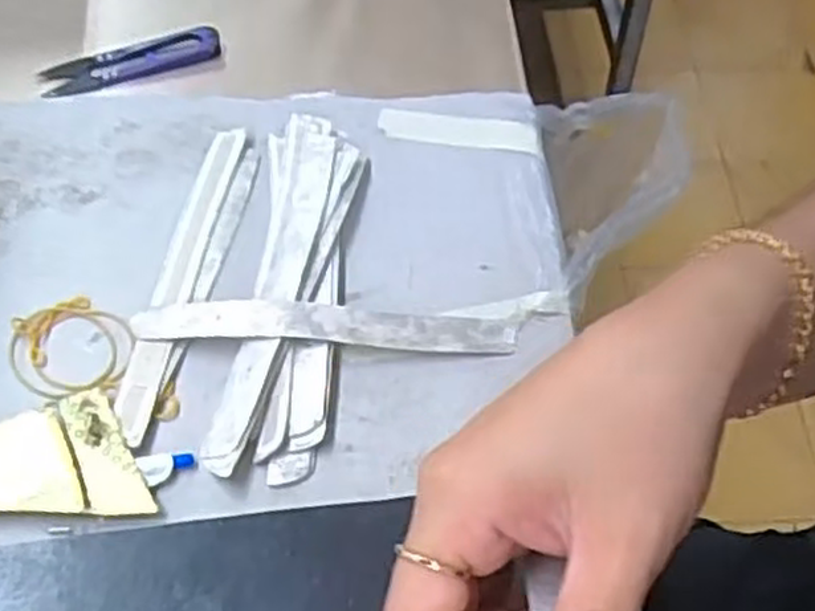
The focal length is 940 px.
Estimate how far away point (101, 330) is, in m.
0.435
